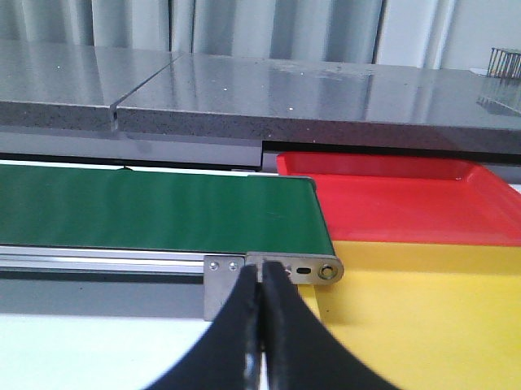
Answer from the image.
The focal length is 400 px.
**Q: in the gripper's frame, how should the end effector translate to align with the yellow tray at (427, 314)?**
14.9cm right and 16.7cm down should do it.

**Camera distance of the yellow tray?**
Around 36.5cm.

